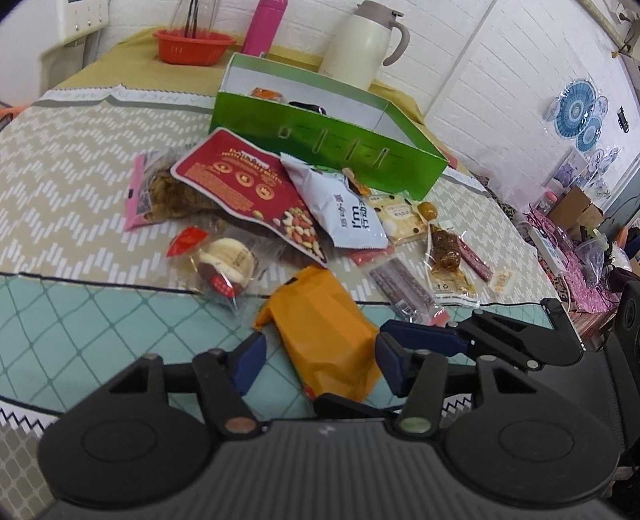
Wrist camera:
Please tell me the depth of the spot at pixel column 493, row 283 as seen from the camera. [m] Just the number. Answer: 0.322
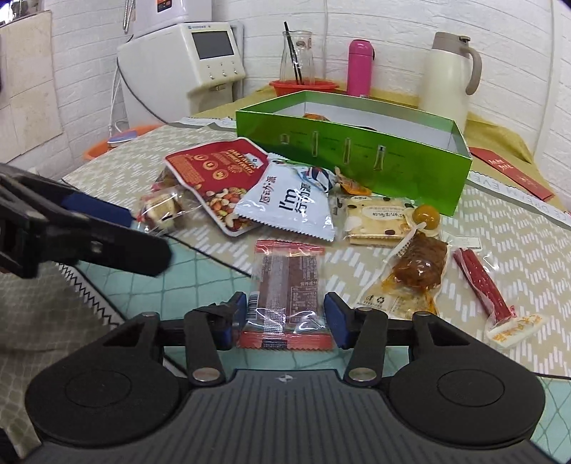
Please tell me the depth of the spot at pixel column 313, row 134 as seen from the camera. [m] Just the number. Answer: 0.274
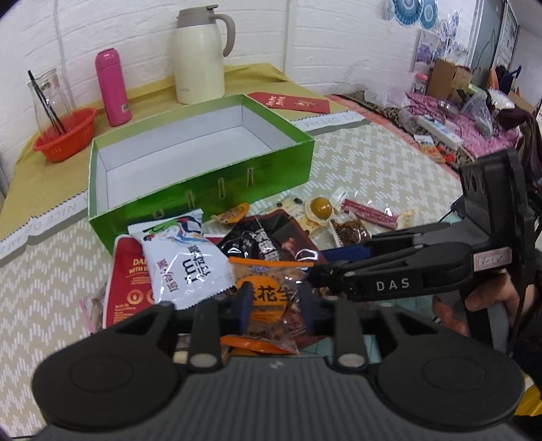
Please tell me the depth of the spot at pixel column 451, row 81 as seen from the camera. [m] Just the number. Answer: 1.006
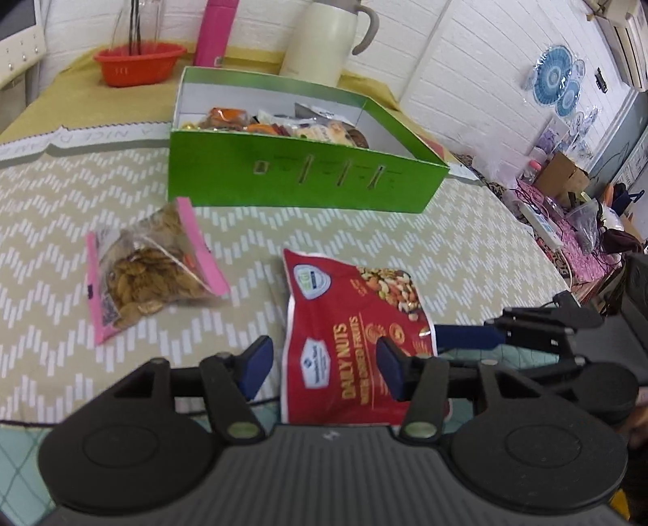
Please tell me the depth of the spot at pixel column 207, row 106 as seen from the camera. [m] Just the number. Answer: 0.333
